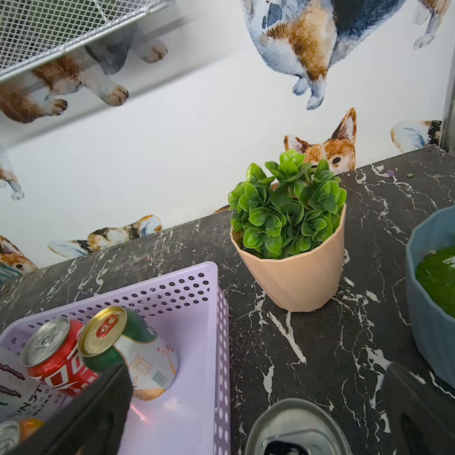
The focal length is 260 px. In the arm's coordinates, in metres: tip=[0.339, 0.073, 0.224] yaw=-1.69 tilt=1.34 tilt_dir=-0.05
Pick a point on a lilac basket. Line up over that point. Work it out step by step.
Lilac basket: at (182, 422)
Where the gripper would land: (297, 432)
Offset right in the picture ≈ -0.158 m
Offset up in the picture ≈ 0.052 m
Picture right, in the arm's axes = (cos(yaw), sin(yaw)) = (cos(-1.69), sin(-1.69)) = (-0.119, -0.993)
Picture up, in the arm's axes = (-sin(yaw), cos(yaw)) = (0.993, -0.119)
Move = offset right × picture right + offset up × picture up = -0.158 × (-0.119, -0.993) + 0.052 × (0.993, -0.119) = (0.070, 0.151) m
Target = tip + move = (0.339, 0.073) + (0.070, 0.151) = (0.409, 0.224) m
Distance to move = √(0.070² + 0.151²) = 0.166 m
Lined up before moving (within 0.02 m)? 0.166 ≥ 0.02, so no
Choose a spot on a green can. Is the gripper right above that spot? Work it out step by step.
Green can: at (117, 338)
Where the gripper would land: (297, 432)
Offset right in the picture ≈ -0.183 m
Offset up in the picture ≈ 0.093 m
Picture right, in the arm's axes = (cos(yaw), sin(yaw)) = (cos(-1.69), sin(-1.69)) = (-0.119, -0.993)
Picture up, in the arm's axes = (-sin(yaw), cos(yaw)) = (0.993, -0.119)
Move = offset right × picture right + offset up × picture up = -0.183 × (-0.119, -0.993) + 0.093 × (0.993, -0.119) = (0.114, 0.171) m
Target = tip + move = (0.339, 0.073) + (0.114, 0.171) = (0.453, 0.244) m
Distance to move = √(0.114² + 0.171²) = 0.206 m
Lined up (within 0.02 m)? 0.206 ≥ 0.02, so no
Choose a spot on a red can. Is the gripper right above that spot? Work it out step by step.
Red can: at (51, 359)
Where the gripper would land: (297, 432)
Offset right in the picture ≈ -0.266 m
Offset up in the picture ≈ 0.085 m
Picture right, in the arm's axes = (cos(yaw), sin(yaw)) = (cos(-1.69), sin(-1.69)) = (-0.119, -0.993)
Picture up, in the arm's axes = (-sin(yaw), cos(yaw)) = (0.993, -0.119)
Move = offset right × picture right + offset up × picture up = -0.266 × (-0.119, -0.993) + 0.085 × (0.993, -0.119) = (0.116, 0.254) m
Target = tip + move = (0.339, 0.073) + (0.116, 0.254) = (0.455, 0.327) m
Distance to move = √(0.116² + 0.254²) = 0.279 m
Lined up (within 0.02 m)? 0.279 ≥ 0.02, so no
